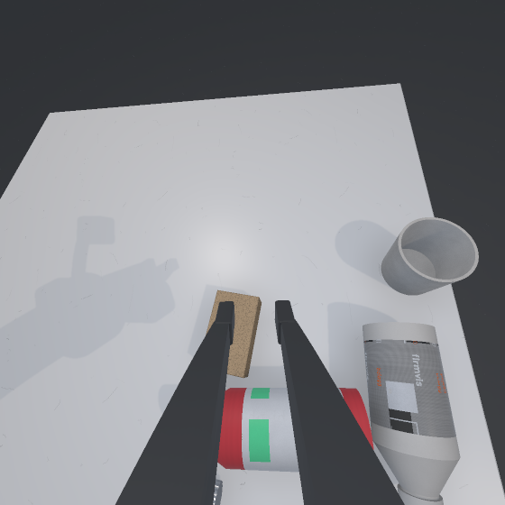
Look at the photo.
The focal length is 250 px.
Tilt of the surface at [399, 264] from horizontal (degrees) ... 86
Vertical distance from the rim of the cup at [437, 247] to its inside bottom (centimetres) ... 6
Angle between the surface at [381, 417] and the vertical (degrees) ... 27
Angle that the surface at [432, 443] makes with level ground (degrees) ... 4
